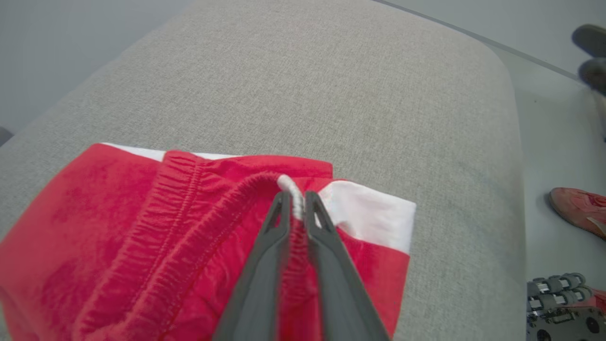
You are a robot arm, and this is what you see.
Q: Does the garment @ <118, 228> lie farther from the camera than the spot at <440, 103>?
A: No.
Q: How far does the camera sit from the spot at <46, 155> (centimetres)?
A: 18.9
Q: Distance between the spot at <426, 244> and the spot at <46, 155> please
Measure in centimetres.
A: 32.3
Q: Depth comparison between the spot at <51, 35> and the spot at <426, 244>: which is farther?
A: spot at <51, 35>
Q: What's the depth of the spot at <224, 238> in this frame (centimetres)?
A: 12.8
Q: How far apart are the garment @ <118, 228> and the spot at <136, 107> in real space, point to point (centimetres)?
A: 14.0
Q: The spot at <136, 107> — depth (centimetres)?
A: 21.6
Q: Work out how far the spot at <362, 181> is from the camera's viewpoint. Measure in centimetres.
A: 18.8
